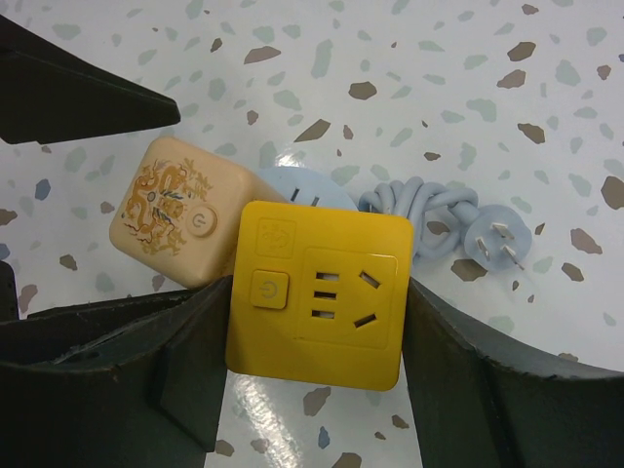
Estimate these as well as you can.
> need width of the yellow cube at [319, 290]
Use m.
0.06 m
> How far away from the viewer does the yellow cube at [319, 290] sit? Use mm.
127 mm
